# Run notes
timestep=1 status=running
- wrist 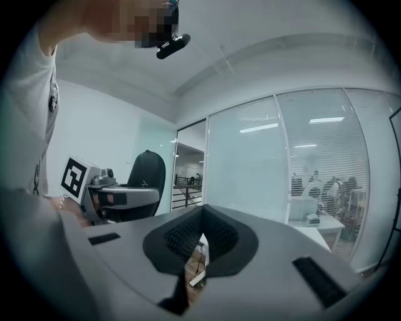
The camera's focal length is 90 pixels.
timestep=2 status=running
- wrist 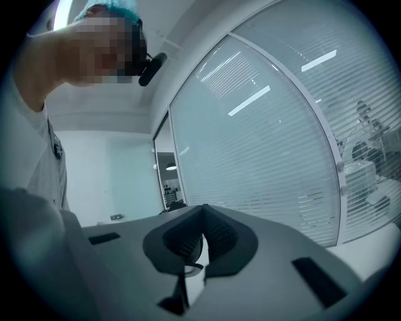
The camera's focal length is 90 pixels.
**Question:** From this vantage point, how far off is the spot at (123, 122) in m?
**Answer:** 1.66 metres

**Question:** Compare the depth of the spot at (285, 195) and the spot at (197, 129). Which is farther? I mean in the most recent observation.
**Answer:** the spot at (197, 129)

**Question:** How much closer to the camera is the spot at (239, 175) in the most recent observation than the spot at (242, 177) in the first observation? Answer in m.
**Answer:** 0.58 metres

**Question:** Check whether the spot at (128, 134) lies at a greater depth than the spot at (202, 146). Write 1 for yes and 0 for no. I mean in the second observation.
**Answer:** 1

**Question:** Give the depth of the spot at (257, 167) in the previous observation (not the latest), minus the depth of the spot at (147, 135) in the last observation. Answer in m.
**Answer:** -0.81 metres

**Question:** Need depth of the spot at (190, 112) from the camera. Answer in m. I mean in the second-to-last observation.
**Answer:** 1.96 metres

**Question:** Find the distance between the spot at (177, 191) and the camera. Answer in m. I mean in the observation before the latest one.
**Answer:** 2.44 metres

